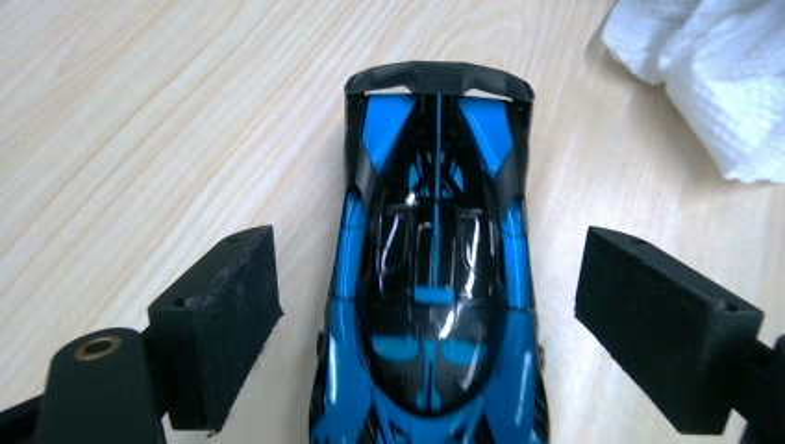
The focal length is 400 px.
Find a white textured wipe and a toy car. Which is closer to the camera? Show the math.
White textured wipe: at (702, 47), depth ≈ 15.9 cm
Toy car: at (428, 369), depth ≈ 11.5 cm
Depths: 11.5 < 15.9
Answer: toy car
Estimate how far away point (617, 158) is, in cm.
17.0
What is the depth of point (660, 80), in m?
0.177
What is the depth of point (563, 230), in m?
0.157
